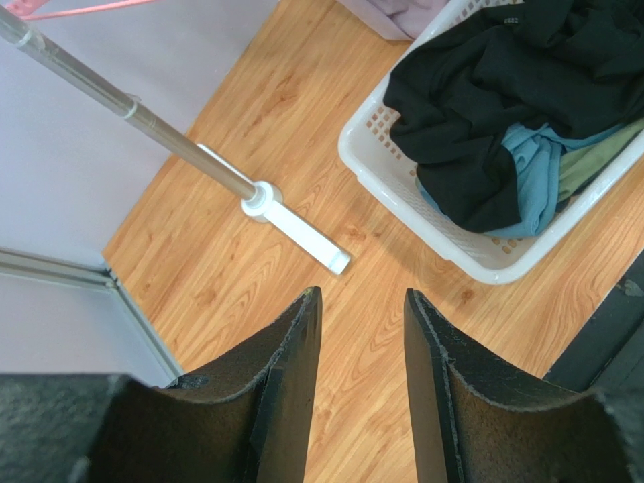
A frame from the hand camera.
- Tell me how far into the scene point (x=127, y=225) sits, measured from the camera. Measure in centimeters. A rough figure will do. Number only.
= 84
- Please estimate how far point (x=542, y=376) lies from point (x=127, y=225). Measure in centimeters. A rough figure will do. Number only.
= 73
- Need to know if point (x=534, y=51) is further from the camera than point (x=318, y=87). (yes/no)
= no
